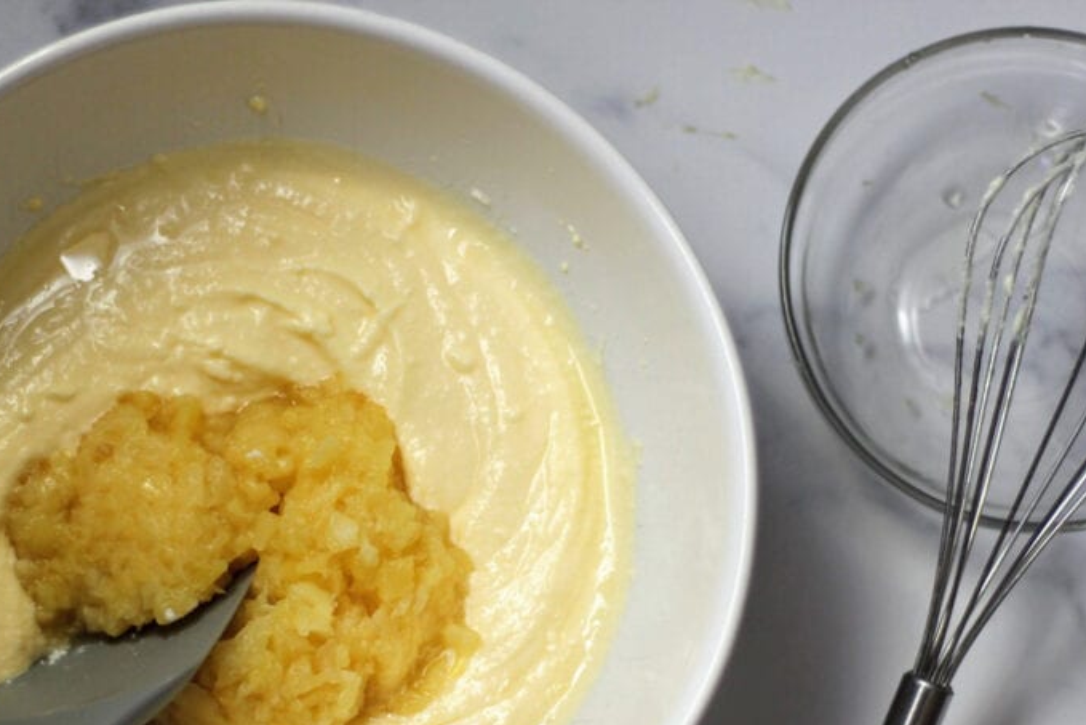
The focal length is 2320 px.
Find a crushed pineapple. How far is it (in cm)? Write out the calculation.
Position in the image: (307, 544)
Edges: (32, 466), (466, 656)
Apparent size = sqrt((466 - 32)**2 + (656 - 466)**2) = 474 px
True size ~ 11.3 cm
Depth = focal length * true size / apparent size = 2320 * 11.3 / 474 = 55.3 cm
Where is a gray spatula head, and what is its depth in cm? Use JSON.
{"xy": [101, 687], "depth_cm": 54.1}
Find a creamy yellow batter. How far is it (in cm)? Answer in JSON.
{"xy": [240, 338], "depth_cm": 56.6}
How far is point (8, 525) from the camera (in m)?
0.556
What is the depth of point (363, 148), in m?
0.570
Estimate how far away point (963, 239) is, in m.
0.626
